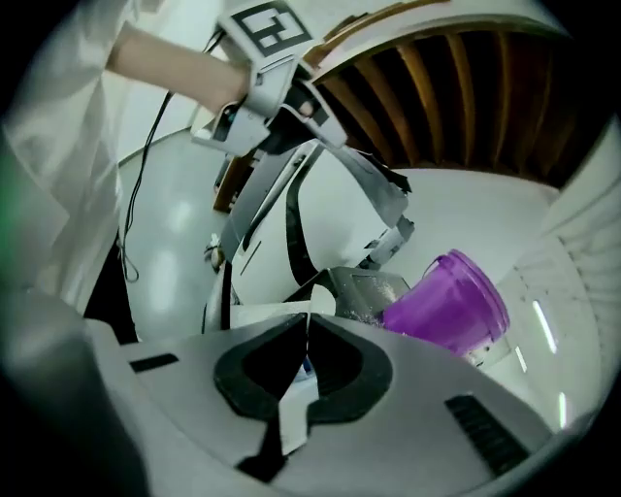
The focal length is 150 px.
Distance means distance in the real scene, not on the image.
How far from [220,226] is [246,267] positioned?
871 millimetres

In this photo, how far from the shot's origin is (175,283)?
0.680 meters

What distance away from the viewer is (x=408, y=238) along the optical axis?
1.069 meters

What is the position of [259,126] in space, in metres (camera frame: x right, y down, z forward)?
(-0.050, -0.116, 0.119)

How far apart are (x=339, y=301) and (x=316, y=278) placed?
0.195 feet

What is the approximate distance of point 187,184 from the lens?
1.313m

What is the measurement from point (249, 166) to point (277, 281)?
48.38 inches

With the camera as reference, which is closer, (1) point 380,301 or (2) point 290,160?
(1) point 380,301

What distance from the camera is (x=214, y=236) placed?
1.018 meters

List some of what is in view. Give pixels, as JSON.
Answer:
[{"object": "purple detergent tub", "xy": [450, 301]}, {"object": "dark cable", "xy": [140, 174]}, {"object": "scoop", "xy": [288, 412]}]

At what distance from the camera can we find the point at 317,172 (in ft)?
1.465

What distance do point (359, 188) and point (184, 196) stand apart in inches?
64.89

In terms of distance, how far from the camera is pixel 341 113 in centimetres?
103.7

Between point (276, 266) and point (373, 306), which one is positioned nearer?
point (373, 306)

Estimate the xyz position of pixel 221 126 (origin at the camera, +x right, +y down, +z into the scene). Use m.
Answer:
(-0.088, -0.116, 0.110)

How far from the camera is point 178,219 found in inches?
38.61

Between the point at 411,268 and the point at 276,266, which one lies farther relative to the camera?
the point at 411,268

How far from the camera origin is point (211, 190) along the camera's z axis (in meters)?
1.517
